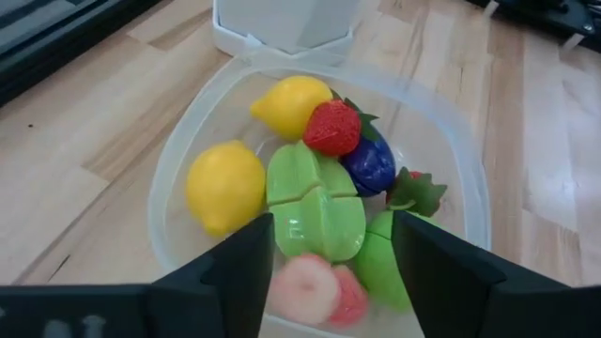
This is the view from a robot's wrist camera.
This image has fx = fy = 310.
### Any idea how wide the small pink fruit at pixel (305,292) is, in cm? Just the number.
2.8

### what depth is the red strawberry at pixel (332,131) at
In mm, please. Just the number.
161

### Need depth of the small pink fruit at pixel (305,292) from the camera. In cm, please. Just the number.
12.5

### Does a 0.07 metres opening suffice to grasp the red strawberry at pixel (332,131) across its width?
yep

